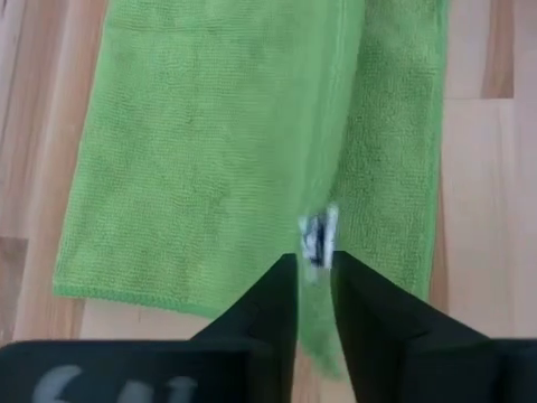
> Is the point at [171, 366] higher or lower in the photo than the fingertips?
lower
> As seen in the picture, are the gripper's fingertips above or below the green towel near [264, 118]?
below
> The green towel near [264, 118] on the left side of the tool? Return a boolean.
true
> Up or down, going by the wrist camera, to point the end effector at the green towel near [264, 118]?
up
